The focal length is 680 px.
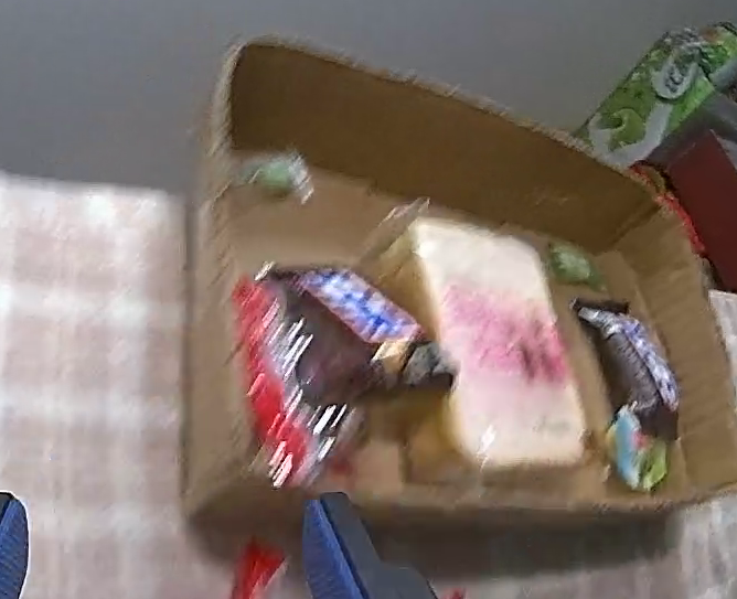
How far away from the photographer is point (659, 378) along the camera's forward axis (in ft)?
1.052

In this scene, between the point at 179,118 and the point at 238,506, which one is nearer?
the point at 238,506

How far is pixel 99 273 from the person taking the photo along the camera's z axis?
0.765 feet

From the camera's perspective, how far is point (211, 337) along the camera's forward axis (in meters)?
0.192

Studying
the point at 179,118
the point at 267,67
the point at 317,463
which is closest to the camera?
the point at 317,463

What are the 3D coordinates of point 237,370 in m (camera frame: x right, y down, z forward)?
(-0.033, 0.018, 0.170)

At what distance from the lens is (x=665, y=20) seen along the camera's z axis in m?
0.828

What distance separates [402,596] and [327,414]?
8.8cm

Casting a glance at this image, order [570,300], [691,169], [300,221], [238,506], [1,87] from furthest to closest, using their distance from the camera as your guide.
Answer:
[691,169], [1,87], [570,300], [300,221], [238,506]

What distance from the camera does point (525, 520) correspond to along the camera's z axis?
23.5 cm

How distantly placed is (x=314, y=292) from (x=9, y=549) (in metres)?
0.160

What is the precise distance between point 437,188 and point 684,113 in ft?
2.288

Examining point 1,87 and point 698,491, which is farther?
point 1,87

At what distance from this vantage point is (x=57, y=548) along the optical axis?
0.180 metres

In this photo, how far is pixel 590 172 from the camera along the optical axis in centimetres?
34.3

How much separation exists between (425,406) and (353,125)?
0.123m

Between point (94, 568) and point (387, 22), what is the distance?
2.243 ft

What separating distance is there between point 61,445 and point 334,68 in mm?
177

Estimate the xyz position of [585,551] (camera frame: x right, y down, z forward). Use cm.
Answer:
(10.7, 11.1, 29.1)

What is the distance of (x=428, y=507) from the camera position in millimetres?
187

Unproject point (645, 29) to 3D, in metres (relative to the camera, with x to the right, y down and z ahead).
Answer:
(0.406, -0.361, 0.835)

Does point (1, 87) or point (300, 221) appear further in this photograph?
point (1, 87)

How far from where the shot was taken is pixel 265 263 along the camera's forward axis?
265 mm
